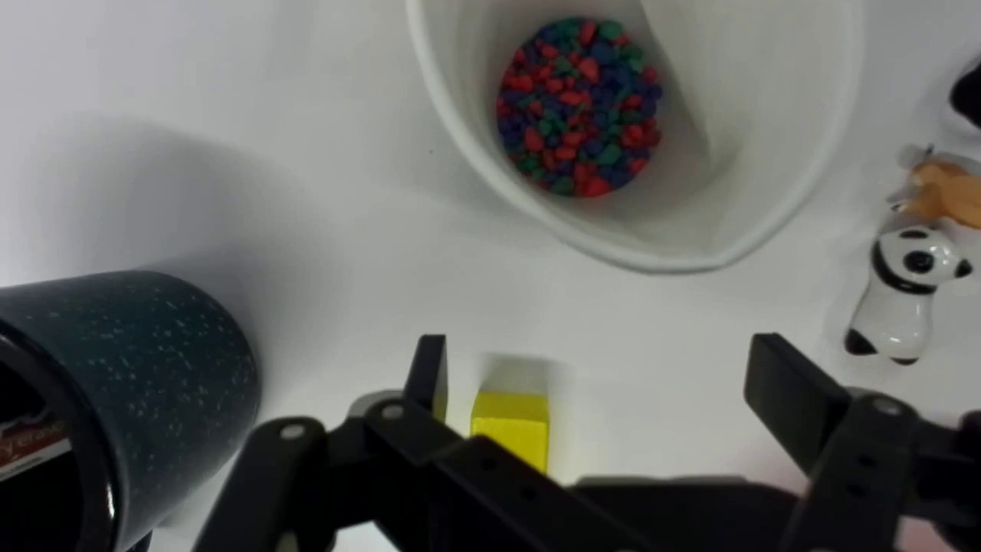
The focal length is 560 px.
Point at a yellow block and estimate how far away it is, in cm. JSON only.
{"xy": [509, 416], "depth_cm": 20.6}
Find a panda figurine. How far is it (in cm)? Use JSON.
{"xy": [917, 261], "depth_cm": 19.3}
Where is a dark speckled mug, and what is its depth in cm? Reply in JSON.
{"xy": [124, 347], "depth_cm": 17.5}
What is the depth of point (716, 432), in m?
0.227
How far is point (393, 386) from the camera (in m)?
0.234
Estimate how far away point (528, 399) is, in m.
0.225
